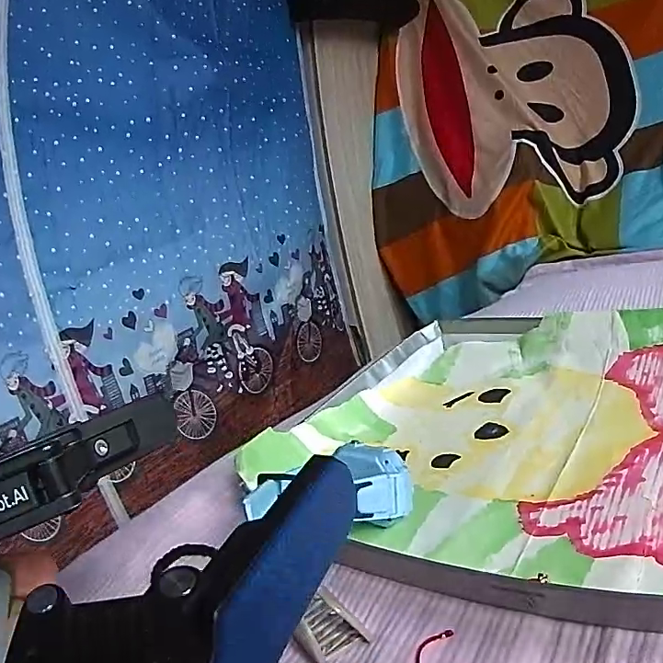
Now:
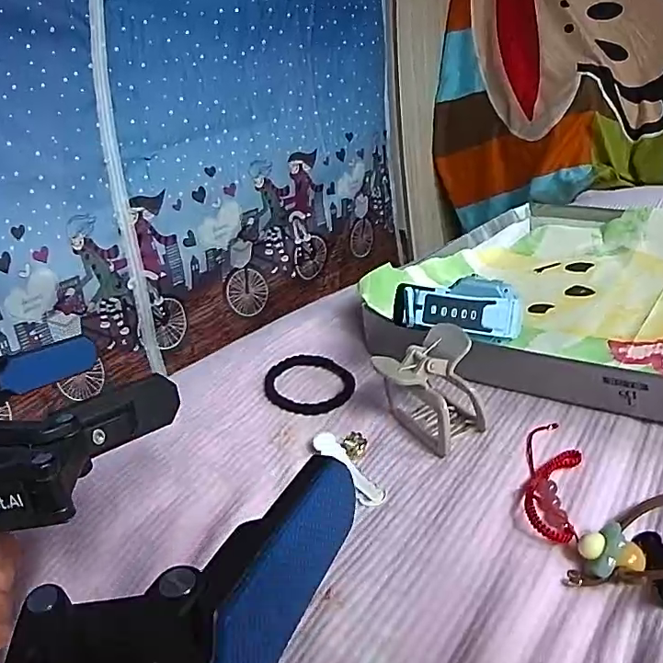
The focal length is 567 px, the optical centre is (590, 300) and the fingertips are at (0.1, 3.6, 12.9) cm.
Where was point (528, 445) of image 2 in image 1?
out of view
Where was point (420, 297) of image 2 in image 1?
[279, 489]
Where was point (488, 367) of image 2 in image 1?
[371, 562]
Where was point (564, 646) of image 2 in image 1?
out of view
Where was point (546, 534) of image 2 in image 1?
out of view
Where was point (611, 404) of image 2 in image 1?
[514, 603]
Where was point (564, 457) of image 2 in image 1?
out of view
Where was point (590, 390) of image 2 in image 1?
[484, 592]
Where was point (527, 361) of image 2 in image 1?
[404, 564]
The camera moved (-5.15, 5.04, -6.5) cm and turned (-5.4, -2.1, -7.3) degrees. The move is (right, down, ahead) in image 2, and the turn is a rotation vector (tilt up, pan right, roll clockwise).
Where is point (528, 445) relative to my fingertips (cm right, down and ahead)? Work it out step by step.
Match in image 1: out of view, so can't triangulate
Estimated depth ≈ 27.2 cm
Right of the camera ≈ -3.1 cm
Down from the camera ≈ 7.1 cm
From the fingertips = (right, down, depth) − fingertips = (-3.1, 7.1, 27.2) − (0.1, 3.6, 12.9) = (-3.2, 3.5, 14.3) cm
Is that point where the fingertips would close? no
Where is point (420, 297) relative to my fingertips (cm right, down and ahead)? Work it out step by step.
Match in image 1: (279, 489)
Lens distortion: too large to triangulate
Estimated depth ≈ 31.0 cm
Right of the camera ≈ -9.6 cm
Down from the camera ≈ -0.2 cm
From the fingertips = (right, down, depth) − fingertips = (-9.6, -0.2, 31.0) − (0.1, 3.6, 12.9) = (-9.7, -3.8, 18.1) cm
Is that point where the fingertips would close? no
